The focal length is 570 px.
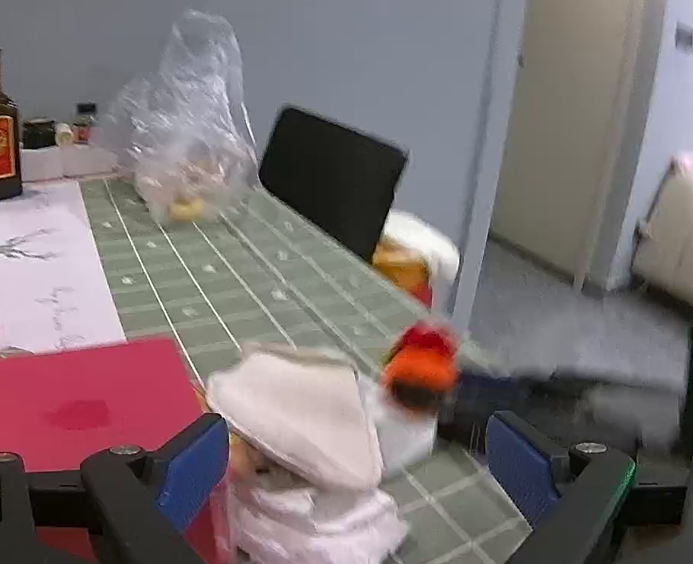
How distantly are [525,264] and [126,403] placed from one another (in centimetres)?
274.7

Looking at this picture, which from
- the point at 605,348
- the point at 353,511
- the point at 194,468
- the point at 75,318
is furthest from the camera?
the point at 605,348

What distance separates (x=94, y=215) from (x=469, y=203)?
1150 millimetres

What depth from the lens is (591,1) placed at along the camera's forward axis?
2226 millimetres

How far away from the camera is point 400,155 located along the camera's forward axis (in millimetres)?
740

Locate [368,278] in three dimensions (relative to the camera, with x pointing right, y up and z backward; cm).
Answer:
(2.6, 0.4, -65.8)

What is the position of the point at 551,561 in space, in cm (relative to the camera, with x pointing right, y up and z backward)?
(2.7, -3.7, -6.5)

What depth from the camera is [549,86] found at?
8.280 feet

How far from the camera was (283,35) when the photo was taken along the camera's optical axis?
3.725 ft

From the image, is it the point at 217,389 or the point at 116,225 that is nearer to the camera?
the point at 217,389

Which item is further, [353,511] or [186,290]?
[186,290]

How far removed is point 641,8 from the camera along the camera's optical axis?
1996mm

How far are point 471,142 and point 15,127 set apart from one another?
1.184 m

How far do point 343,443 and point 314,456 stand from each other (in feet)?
0.152

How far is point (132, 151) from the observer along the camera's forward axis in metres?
0.708

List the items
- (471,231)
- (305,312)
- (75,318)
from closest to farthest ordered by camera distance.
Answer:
(75,318)
(305,312)
(471,231)

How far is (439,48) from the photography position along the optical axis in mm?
1359

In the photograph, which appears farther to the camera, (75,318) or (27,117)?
(27,117)

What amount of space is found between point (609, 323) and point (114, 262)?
2.179 metres

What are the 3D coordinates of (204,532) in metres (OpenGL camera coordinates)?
(-0.056, -0.098, -0.204)

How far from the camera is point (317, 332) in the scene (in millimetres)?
538

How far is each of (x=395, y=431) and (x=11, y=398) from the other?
274mm

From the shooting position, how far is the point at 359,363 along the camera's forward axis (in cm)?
50.0
